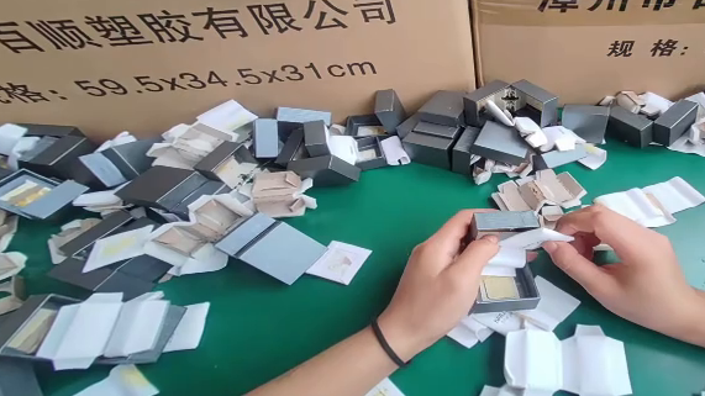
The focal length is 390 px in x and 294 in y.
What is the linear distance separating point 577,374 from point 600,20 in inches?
14.92

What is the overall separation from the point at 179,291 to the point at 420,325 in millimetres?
231

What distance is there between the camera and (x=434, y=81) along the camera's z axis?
0.410 metres

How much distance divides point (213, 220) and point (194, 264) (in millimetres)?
49

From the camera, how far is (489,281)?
300 millimetres

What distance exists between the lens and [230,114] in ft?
1.469

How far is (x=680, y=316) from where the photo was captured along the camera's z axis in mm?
217

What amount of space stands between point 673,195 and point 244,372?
0.393 m

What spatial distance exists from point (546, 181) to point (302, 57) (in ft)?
0.939

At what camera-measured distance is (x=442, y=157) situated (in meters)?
0.407

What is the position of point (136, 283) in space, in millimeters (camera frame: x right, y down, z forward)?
(-161, 85, 414)

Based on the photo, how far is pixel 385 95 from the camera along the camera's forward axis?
0.425 meters

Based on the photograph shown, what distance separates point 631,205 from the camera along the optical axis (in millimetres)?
312

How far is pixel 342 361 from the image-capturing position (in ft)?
0.900

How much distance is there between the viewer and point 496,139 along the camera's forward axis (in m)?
0.348

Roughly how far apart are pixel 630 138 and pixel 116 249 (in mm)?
482

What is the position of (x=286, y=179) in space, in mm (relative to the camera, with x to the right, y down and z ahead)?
(-55, -26, 404)

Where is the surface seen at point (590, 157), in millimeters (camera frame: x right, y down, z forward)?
(230, -49, 342)
